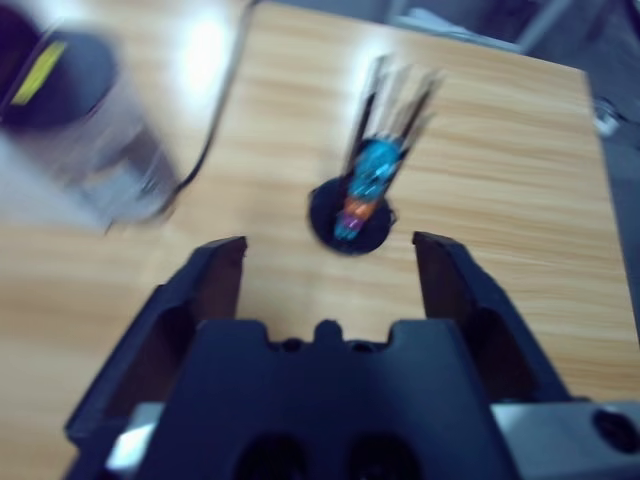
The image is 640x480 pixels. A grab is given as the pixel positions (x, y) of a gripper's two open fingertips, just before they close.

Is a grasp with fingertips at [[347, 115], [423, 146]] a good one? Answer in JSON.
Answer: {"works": true}

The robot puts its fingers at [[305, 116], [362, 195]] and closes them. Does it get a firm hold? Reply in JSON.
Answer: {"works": false, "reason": "slips"}

